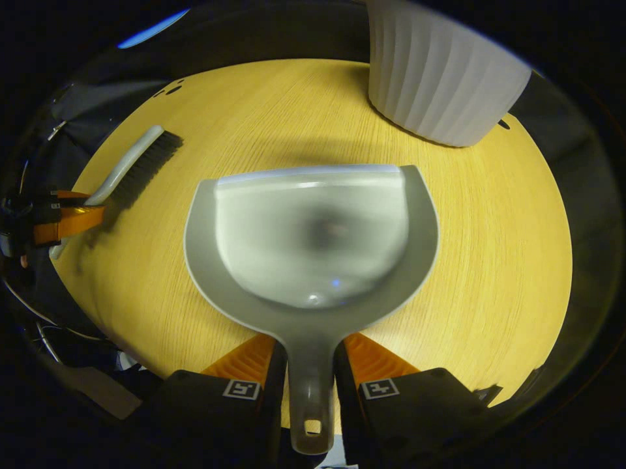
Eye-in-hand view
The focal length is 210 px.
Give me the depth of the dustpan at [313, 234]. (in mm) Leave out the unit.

169

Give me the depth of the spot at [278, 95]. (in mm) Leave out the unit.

246

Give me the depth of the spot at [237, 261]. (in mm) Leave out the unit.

167

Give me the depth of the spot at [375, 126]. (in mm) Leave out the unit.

216

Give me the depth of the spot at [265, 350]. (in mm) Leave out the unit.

102

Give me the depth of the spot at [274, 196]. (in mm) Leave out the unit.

173

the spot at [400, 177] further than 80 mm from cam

Yes

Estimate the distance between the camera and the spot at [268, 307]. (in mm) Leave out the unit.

147

